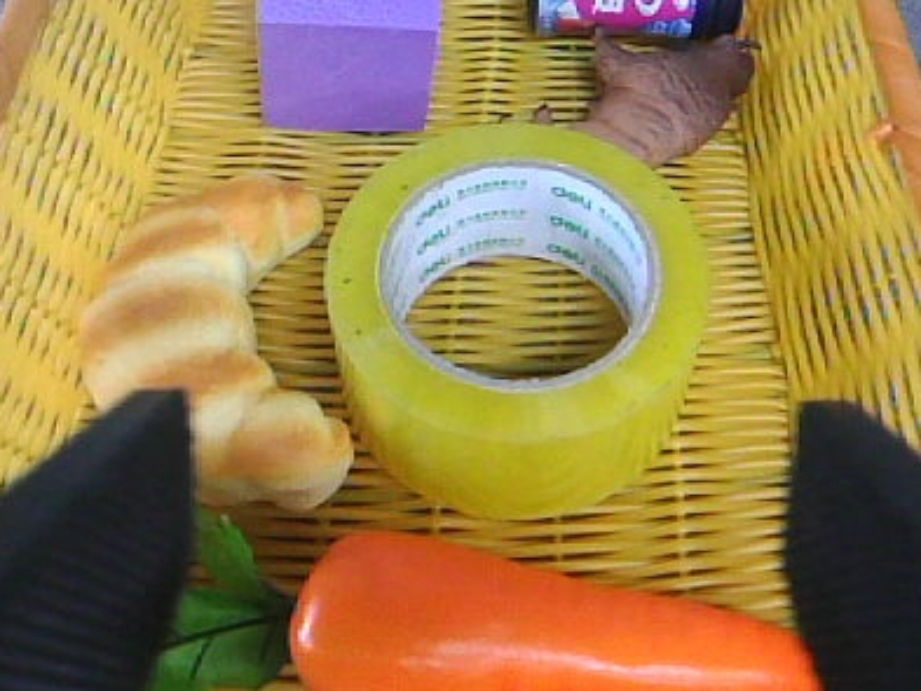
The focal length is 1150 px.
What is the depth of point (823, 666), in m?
0.108
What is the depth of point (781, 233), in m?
0.393
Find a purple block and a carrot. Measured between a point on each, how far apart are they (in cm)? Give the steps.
Purple block: at (350, 15), depth ≈ 38.1 cm
Carrot: at (537, 659), depth ≈ 28.2 cm
Gap in the image plane ≈ 18.2 cm
Depth gap = 38.1 - 28.2 = 9.9 cm
Total distance = √(gap in the image plane² + depth gap²) = √(18.2² + 9.9²) = 20.7 cm
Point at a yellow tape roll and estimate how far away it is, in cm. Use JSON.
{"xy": [519, 312], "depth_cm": 38.6}
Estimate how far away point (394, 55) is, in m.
0.392
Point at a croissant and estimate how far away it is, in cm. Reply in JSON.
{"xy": [200, 331], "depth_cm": 32.8}
